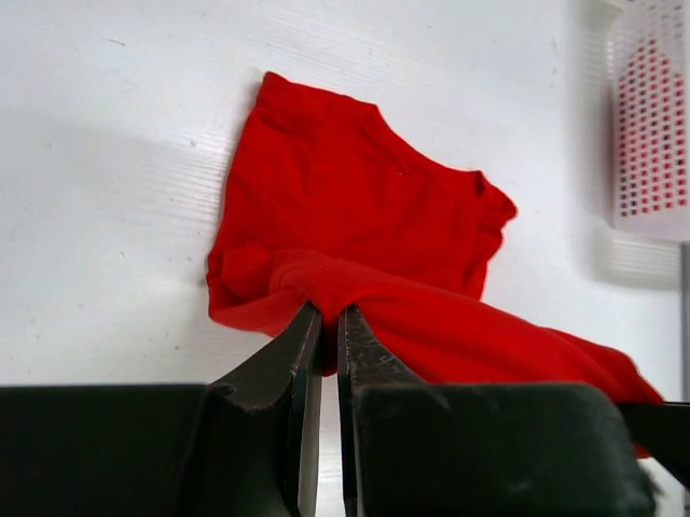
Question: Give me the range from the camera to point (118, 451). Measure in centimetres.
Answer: 3.1 cm

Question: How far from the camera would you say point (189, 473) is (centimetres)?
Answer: 3.3 cm

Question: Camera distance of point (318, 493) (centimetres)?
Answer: 33.2 cm

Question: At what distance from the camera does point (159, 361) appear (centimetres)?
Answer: 28.8 cm

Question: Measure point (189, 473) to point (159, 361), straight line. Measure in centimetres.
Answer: 28.5 cm

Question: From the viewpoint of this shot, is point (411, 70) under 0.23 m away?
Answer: no

